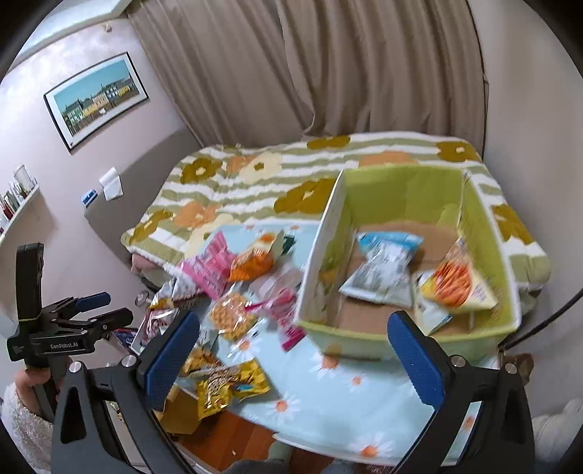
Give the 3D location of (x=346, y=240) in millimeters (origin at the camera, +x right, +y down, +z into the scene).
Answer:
(98, -16, 394)

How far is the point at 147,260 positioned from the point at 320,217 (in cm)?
84.3

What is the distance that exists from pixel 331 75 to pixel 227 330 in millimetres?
1400

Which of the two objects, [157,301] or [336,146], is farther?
[336,146]

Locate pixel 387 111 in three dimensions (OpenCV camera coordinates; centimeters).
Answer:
(59.1, -85.1, 109.3)

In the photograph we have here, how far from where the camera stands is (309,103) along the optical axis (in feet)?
3.758

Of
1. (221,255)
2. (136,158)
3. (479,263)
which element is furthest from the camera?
(136,158)

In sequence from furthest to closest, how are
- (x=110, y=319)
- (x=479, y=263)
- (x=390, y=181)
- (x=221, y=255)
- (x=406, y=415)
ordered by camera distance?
1. (x=221, y=255)
2. (x=390, y=181)
3. (x=479, y=263)
4. (x=406, y=415)
5. (x=110, y=319)

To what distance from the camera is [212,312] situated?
1.302 feet

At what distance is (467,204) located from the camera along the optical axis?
0.993 ft

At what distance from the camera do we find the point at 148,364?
0.205 feet

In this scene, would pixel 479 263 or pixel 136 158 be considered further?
pixel 136 158

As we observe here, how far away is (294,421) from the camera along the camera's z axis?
0.811 ft

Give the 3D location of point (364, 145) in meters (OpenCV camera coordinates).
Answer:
(0.389, -0.555, 1.063)

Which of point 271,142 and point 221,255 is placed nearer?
point 221,255

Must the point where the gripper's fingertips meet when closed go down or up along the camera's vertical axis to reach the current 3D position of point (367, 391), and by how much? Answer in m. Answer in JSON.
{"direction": "down", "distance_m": 0.160}

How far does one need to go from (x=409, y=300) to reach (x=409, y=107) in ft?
4.263

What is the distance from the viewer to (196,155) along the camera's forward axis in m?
1.454

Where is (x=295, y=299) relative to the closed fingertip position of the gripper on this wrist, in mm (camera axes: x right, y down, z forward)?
(5, 41, 210)

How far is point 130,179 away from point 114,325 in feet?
4.686

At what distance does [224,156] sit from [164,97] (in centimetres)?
81.4

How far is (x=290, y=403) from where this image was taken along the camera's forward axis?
269 millimetres

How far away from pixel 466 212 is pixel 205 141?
1.909 meters

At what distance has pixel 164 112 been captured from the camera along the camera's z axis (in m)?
1.326

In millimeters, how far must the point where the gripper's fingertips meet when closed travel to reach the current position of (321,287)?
170

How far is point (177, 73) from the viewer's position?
3.800 ft

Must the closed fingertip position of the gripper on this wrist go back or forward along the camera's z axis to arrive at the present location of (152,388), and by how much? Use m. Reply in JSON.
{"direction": "back", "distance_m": 0.072}
